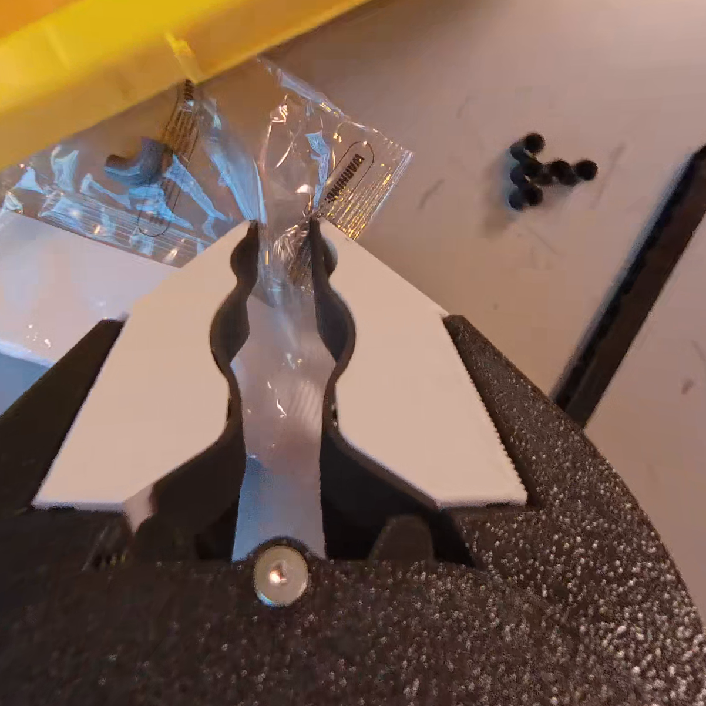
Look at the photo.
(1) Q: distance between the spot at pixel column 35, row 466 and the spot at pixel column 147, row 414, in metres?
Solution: 0.016 m
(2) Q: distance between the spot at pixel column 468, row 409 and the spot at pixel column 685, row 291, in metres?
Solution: 0.125 m
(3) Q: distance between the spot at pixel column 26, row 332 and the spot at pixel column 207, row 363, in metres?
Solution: 0.095 m
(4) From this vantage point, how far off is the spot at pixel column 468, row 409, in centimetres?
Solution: 8.2 cm
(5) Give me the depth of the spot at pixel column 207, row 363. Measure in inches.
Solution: 3.3 in
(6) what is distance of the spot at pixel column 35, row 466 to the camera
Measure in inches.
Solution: 2.6 in
